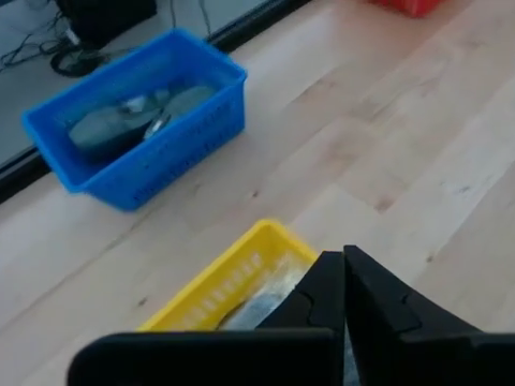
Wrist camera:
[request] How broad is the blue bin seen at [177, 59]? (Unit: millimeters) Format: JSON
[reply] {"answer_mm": 153}
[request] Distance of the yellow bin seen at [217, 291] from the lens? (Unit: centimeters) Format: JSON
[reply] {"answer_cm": 20.0}
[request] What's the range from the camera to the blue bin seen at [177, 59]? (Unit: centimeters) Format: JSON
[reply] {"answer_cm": 33.1}
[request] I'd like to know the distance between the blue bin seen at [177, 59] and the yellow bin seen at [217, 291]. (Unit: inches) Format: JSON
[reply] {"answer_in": 9.4}
